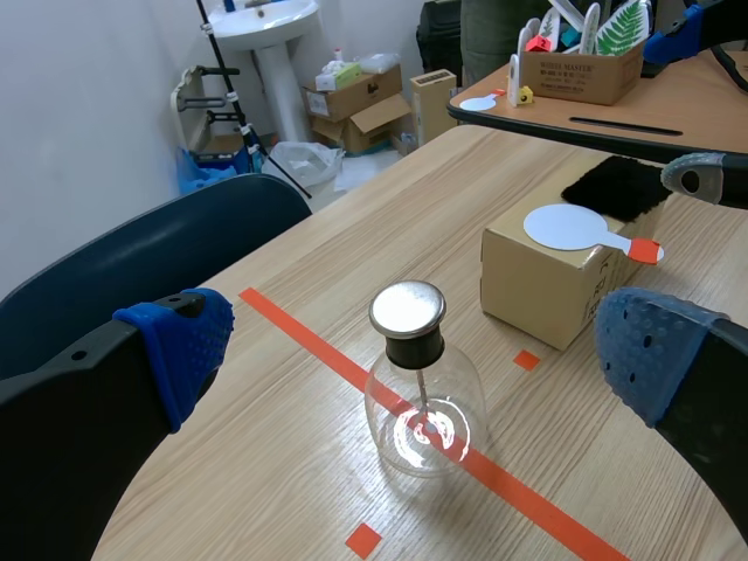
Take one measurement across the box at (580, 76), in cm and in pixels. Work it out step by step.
Physical span ≈ 21.1 cm
Edges: (521, 82), (640, 72)
Span in the image = √((640 − 521)² + (82 − 72)²) = 119 px
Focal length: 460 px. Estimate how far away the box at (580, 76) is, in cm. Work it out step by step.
Distance from the camera = focal length × physical span / span in the image = 460 × 21.1 / 119 = 81.6 cm
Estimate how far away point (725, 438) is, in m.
0.08
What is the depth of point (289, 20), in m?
2.02
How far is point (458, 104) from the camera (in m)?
0.91
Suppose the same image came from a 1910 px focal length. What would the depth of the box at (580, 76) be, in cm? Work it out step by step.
Distance from the camera = focal length × physical span / span in the image = 1910 × 21.1 / 119 = 338.7 cm
